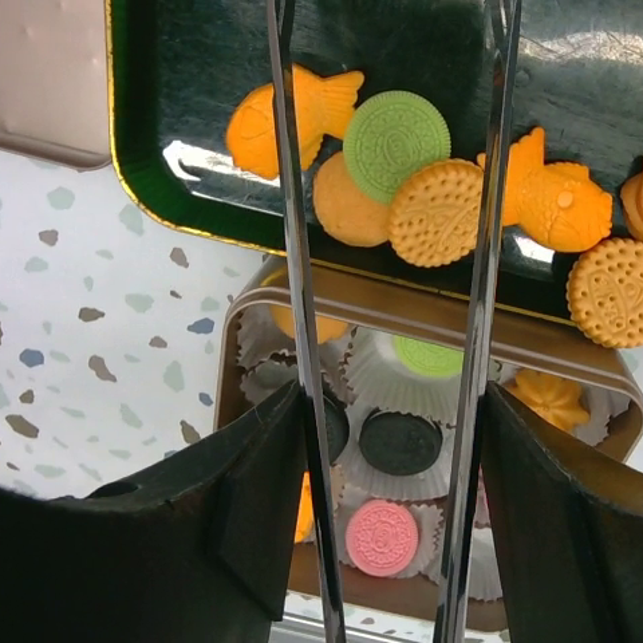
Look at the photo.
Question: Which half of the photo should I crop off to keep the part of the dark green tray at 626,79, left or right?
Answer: Left

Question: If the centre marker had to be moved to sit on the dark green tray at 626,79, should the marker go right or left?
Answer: Right

